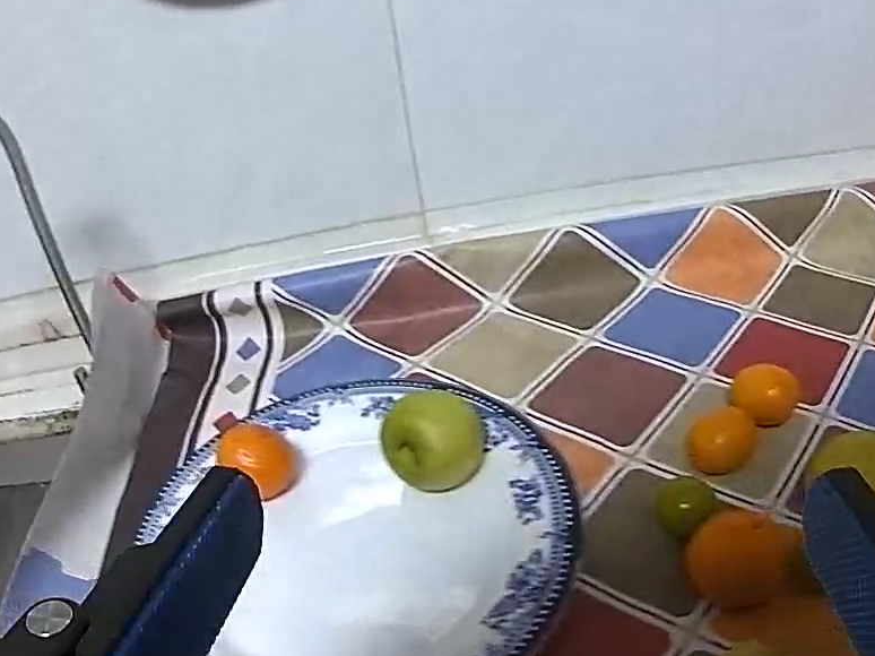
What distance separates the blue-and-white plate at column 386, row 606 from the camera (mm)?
approx. 271 millimetres

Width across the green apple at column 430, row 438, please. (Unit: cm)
approx. 5 centimetres

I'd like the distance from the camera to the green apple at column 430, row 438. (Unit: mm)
approx. 309 millimetres

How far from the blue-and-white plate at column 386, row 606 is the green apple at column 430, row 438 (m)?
approx. 0.08 metres

